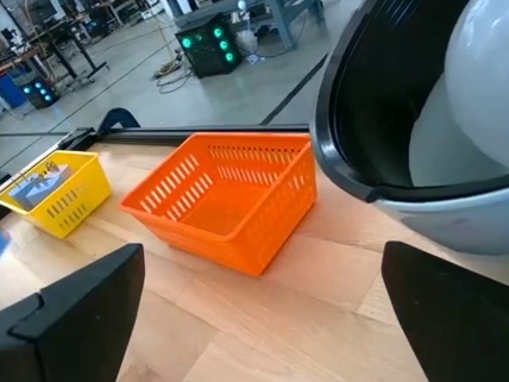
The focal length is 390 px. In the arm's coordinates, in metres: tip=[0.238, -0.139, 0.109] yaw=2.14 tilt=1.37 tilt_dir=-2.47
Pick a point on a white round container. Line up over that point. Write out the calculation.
White round container: pixel (495, 113)
Going straight down, the gripper lands: below the picture
Gap right in the picture ≈ 0.067 m
Gap up in the picture ≈ 0.010 m
Picture right, in the arm's axes = (cos(yaw), sin(yaw)) = (cos(2.14), sin(2.14)) = (-0.539, 0.842)
Picture up, in the arm's axes = (-sin(yaw), cos(yaw)) = (-0.842, -0.539)
Move = gap right × picture right + gap up × picture up = 0.067 × (-0.539, 0.842) + 0.010 × (-0.842, -0.539) = (-0.045, 0.051) m
Goal = tip + move = (0.238, -0.139) + (-0.045, 0.051) = (0.193, -0.088) m
Length of the move = √((-0.045)² + 0.051²) = 0.068 m
Already lined up (within 0.02 m)? 0.068 ≥ 0.02, so no
